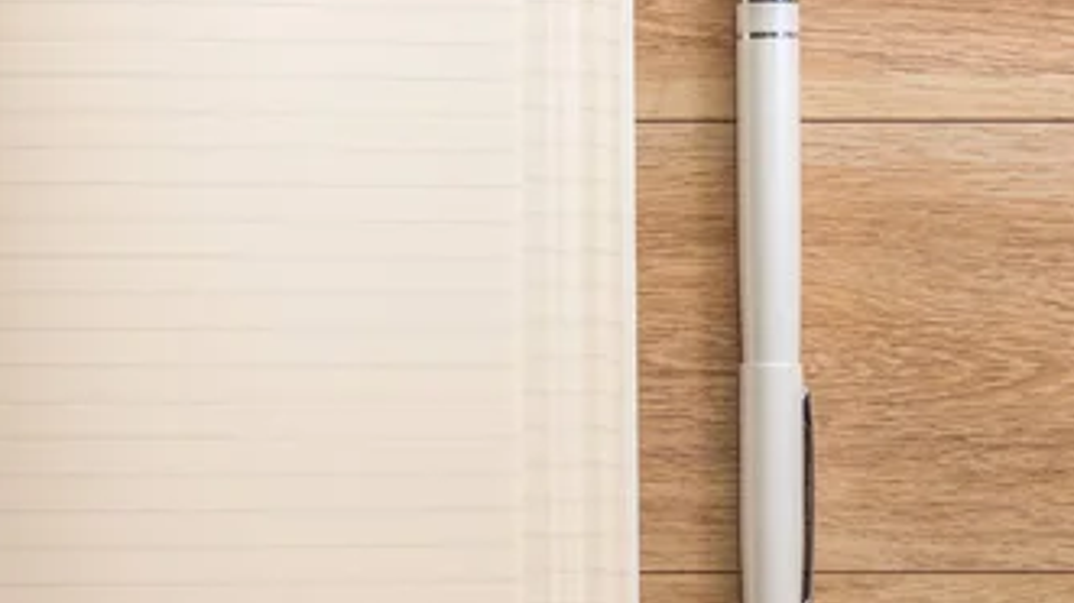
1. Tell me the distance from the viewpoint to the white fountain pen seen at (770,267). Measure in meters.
0.523 meters
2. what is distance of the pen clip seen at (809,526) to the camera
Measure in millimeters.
524 millimeters
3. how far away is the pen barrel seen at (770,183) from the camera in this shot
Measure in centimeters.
52.4 centimeters
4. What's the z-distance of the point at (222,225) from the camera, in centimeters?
48.3 centimeters
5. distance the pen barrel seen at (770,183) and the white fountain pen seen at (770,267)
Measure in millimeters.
14 millimeters
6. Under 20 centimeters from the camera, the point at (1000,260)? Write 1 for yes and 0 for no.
0
